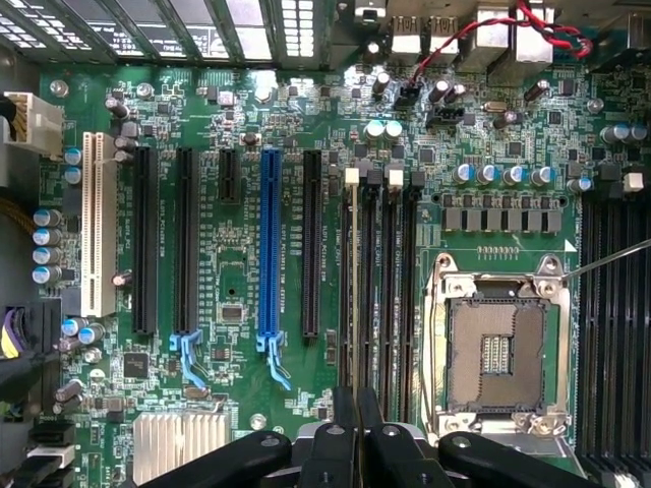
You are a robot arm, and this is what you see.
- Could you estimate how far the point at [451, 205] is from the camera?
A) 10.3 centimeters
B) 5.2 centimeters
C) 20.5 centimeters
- C
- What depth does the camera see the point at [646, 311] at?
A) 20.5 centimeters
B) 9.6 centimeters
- A
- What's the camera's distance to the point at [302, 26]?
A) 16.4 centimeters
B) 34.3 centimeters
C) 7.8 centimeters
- A
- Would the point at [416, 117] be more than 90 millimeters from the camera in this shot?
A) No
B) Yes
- B
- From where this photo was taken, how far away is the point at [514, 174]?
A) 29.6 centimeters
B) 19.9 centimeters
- B
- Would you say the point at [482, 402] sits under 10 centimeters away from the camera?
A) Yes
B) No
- B
